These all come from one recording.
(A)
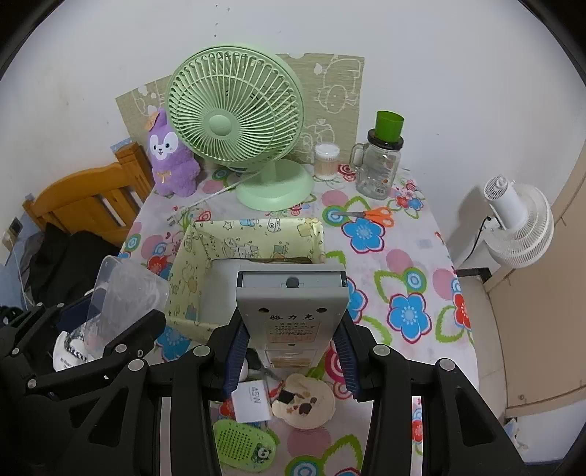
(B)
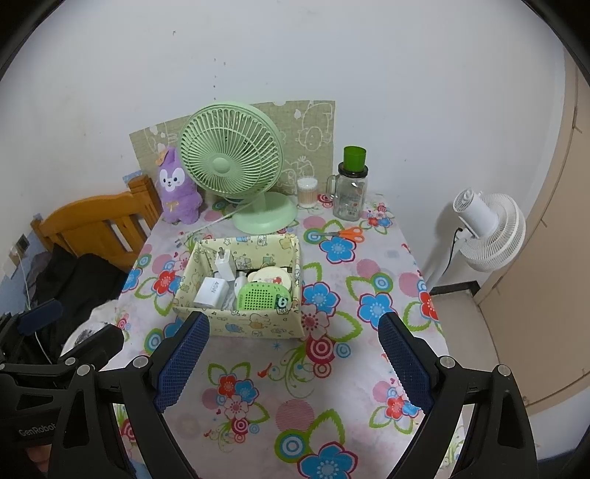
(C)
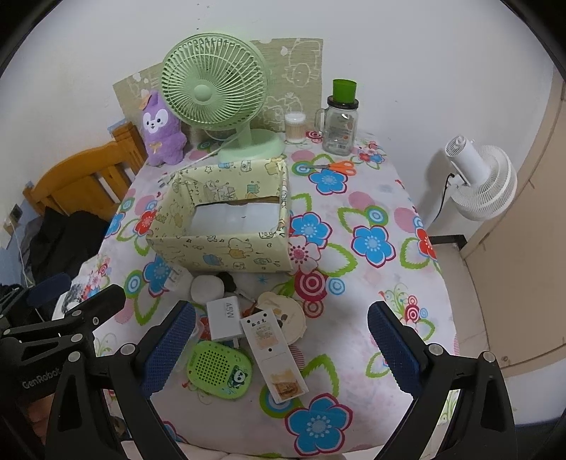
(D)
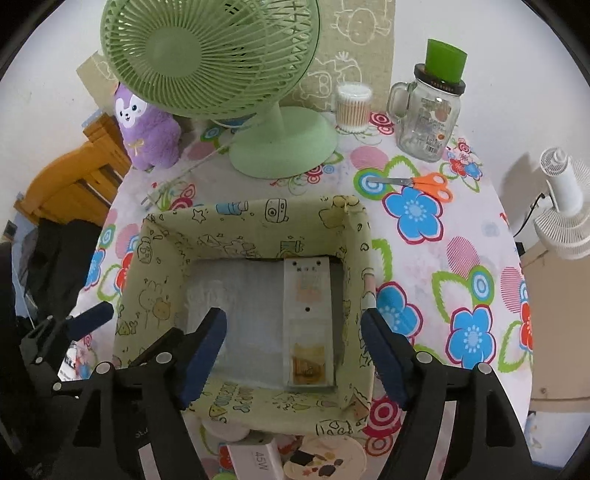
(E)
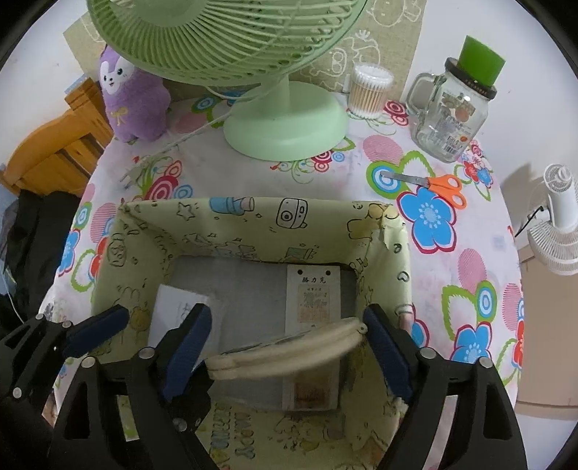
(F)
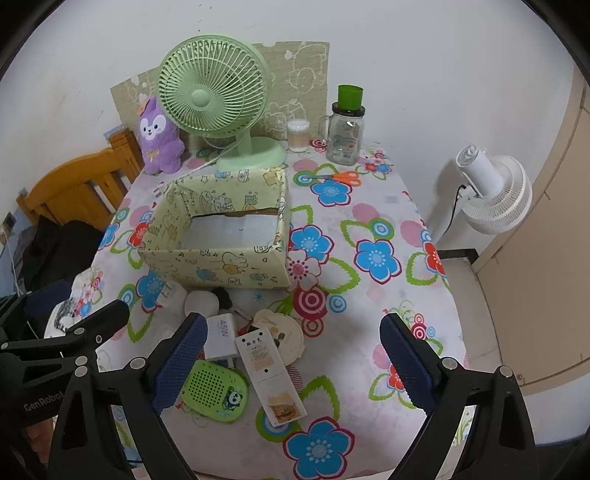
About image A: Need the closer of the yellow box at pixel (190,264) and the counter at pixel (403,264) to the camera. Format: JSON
{"estimate": "yellow box"}
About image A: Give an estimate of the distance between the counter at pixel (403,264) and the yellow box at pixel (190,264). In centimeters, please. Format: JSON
{"estimate_cm": 35}
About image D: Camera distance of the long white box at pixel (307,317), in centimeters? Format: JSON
{"estimate_cm": 19}
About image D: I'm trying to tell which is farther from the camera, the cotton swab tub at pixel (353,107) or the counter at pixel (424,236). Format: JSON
{"estimate": "cotton swab tub"}
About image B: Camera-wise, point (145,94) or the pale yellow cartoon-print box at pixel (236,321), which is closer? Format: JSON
{"estimate": "pale yellow cartoon-print box at pixel (236,321)"}
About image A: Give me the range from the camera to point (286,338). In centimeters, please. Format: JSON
{"estimate_cm": 11}
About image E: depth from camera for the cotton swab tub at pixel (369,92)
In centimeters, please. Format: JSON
{"estimate_cm": 25}
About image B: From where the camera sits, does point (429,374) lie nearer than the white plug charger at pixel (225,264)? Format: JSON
{"estimate": true}
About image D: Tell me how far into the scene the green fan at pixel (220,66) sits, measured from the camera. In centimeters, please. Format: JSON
{"estimate_cm": 13}
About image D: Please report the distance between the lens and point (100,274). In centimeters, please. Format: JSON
{"estimate_cm": 29}
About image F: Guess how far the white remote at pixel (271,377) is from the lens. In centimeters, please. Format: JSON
{"estimate_cm": 23}
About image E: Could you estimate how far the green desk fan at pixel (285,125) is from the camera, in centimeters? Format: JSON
{"estimate_cm": 26}
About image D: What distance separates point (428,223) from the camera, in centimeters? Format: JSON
{"estimate_cm": 25}
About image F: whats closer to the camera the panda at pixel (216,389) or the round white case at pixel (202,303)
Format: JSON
{"estimate": "panda"}
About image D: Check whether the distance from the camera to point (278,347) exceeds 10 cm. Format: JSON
{"estimate": true}
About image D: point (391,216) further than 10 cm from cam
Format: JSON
{"estimate": true}
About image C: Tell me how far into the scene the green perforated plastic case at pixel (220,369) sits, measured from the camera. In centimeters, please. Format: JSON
{"estimate_cm": 25}
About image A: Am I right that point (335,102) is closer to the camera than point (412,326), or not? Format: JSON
{"estimate": false}
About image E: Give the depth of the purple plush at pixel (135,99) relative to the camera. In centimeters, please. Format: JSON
{"estimate_cm": 23}
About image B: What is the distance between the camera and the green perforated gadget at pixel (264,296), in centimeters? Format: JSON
{"estimate_cm": 37}
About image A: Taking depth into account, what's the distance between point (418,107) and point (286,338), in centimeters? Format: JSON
{"estimate_cm": 57}
